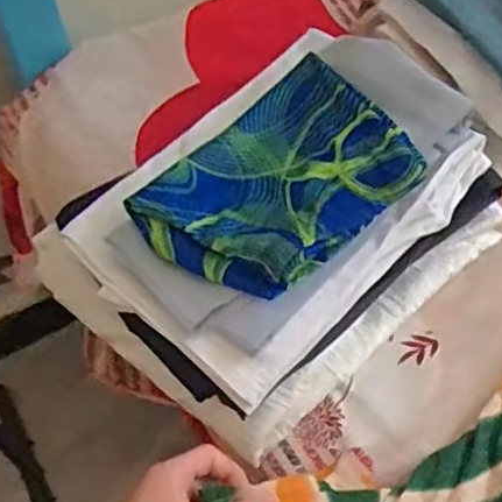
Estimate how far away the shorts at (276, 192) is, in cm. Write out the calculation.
Edges: (179, 268), (381, 108)
Actual size ~ 22.1 cm
Apparent size = sqrt((381 - 179)**2 + (268 - 108)**2) = 258 px
Focal length ~ 740 px
Depth = focal length * actual size / apparent size = 740 * 22.1 / 258 = 63.4 cm
